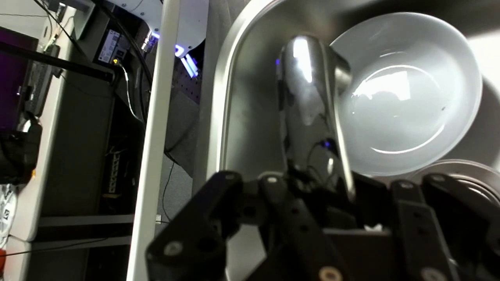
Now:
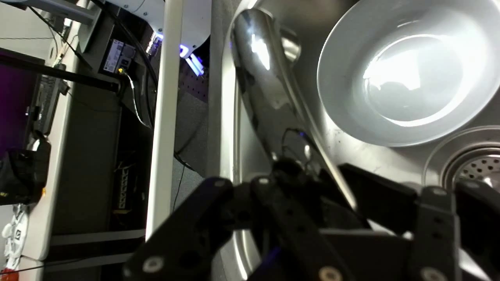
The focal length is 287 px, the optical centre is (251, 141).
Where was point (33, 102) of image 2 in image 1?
[25, 81]
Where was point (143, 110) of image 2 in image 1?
[136, 104]
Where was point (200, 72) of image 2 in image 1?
[195, 73]
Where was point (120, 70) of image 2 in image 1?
[115, 61]
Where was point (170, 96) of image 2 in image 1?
[161, 109]
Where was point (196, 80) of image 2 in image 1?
[190, 81]
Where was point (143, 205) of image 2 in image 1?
[133, 190]
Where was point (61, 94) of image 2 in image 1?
[54, 76]
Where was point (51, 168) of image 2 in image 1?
[41, 150]
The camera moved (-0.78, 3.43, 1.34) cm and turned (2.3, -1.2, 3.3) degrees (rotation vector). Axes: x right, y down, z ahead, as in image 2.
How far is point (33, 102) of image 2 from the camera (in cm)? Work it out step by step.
Same point in image 1: (25, 81)
Lens distortion: small
With the camera's turn undone = (25, 81) rotated by (-2.3, 1.2, -3.3) degrees = (33, 106)
Disparity in y = 106 - 102 = 4 px, too small to triangulate
Estimated depth ≈ 190.4 cm
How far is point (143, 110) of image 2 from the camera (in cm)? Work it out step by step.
Same point in image 1: (136, 104)
Lens distortion: small
With the camera's turn undone = (136, 104) rotated by (-2.3, 1.2, -3.3) degrees = (142, 122)
Disparity in y = 122 - 110 = 12 px
Pixels from centre = 122 - 141 = -19 px
Depth = (focal length × move down - pixels from centre × move ahead) / disparity = (287 × 3.43 - (-19) × 1.34) / 12 = (984.41 - (-25.46)) / 12 = 1009.87 / 12 = 84.2 cm
